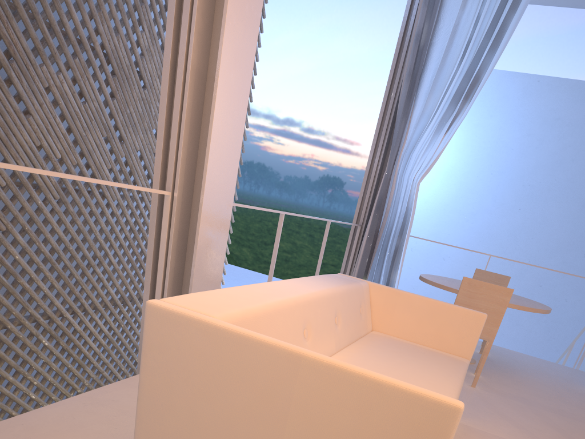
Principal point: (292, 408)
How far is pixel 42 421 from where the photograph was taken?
1003mm

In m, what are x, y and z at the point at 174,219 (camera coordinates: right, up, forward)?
(-0.31, 0.50, 1.23)

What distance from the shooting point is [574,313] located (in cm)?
788

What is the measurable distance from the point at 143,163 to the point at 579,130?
21.5ft

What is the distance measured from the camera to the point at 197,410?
0.75m

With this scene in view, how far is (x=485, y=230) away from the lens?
804cm

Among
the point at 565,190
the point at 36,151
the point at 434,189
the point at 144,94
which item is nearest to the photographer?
the point at 36,151

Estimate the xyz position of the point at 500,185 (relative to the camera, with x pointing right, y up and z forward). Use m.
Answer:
(3.43, 3.69, 7.77)

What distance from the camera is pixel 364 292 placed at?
146cm

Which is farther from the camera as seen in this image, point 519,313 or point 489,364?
point 519,313

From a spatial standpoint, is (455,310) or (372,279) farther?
(372,279)

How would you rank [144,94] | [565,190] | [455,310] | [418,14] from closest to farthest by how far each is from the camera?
[455,310] < [418,14] < [144,94] < [565,190]

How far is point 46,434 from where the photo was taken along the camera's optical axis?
0.96m

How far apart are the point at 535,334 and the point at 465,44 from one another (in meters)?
6.72

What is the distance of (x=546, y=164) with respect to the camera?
744 cm

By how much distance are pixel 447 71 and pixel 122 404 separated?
2.48 m

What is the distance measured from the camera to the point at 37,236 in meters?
2.75

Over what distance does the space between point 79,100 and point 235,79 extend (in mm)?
2082

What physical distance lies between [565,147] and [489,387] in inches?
292

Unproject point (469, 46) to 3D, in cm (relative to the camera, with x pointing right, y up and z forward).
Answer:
(91, 187, 242)

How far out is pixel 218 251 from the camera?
4.36 feet

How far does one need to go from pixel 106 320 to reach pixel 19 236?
1.01 metres
